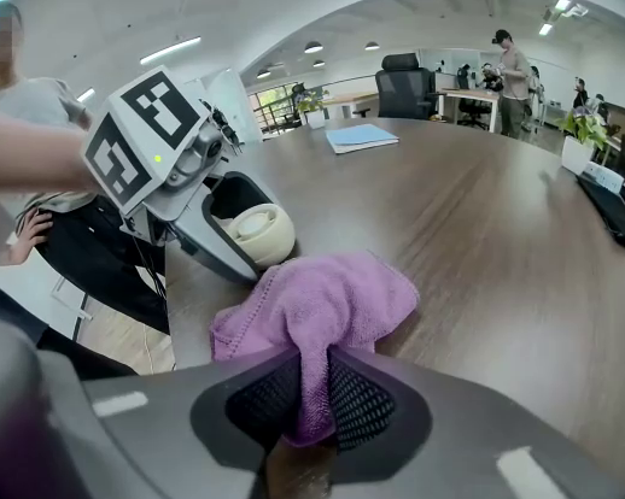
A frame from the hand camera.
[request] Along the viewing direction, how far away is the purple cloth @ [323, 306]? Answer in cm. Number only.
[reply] 10.6
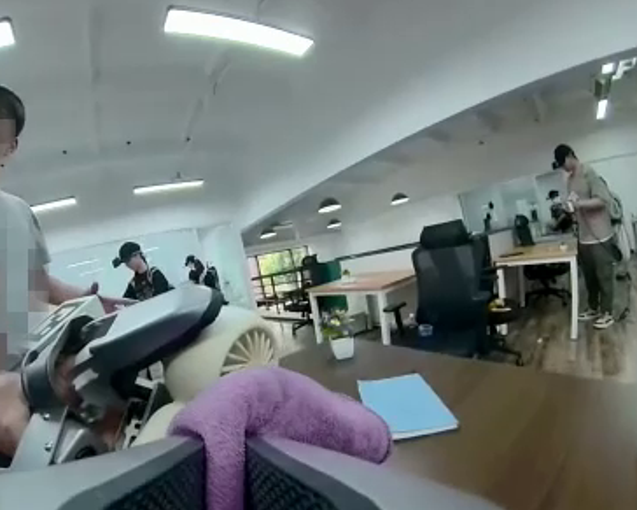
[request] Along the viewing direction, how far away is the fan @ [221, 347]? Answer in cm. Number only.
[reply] 11.9
